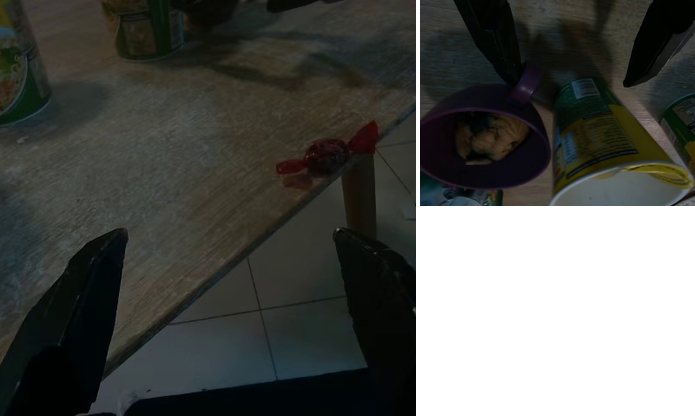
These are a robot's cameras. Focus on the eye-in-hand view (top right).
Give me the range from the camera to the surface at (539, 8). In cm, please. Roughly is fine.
13 centimetres

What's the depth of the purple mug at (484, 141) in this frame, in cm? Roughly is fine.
14 centimetres

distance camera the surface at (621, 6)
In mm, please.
131 millimetres

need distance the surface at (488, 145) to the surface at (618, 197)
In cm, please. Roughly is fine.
11 centimetres

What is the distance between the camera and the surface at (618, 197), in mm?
133 millimetres

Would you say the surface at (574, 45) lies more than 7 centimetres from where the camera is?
yes

